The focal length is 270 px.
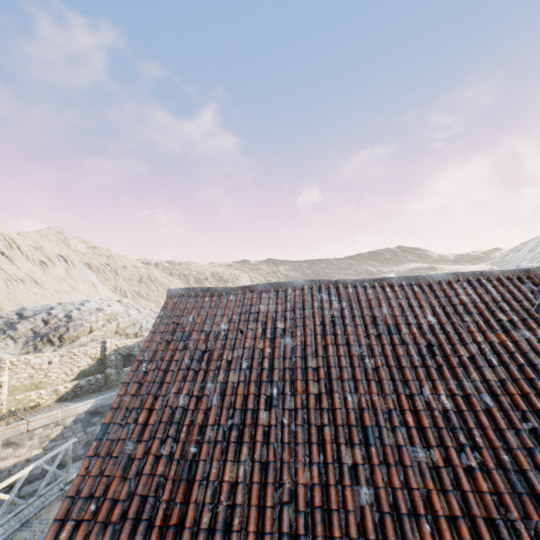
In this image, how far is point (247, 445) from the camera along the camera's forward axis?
3699mm

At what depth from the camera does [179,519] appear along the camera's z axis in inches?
126

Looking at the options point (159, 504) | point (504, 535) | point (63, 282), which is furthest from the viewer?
point (63, 282)

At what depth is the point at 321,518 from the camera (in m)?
3.02

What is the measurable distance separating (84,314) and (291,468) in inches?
1179

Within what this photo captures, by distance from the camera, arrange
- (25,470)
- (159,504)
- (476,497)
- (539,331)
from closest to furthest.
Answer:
(476,497) → (159,504) → (539,331) → (25,470)

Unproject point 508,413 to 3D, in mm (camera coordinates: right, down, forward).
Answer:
(3164, 1898, 3584)

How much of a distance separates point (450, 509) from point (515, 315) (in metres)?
3.48

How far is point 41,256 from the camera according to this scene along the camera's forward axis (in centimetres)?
7275

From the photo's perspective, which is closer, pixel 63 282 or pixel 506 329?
pixel 506 329

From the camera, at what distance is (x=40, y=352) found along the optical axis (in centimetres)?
2100

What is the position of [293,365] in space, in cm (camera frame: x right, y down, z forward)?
(39, 162, 457)

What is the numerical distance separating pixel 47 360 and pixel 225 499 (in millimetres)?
20015

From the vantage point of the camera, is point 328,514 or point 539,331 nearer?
point 328,514

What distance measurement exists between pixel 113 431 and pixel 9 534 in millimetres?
6772

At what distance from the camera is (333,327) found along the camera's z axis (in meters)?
5.05

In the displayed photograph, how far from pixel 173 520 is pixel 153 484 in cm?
50

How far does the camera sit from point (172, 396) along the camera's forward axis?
4.38m

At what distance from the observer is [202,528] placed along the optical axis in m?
3.07

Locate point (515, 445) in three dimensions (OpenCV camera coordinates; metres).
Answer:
(2.99, 2.14, 3.29)

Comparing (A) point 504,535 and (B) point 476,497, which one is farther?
(B) point 476,497

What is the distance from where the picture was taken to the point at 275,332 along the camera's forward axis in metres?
5.14

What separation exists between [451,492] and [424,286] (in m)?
3.53
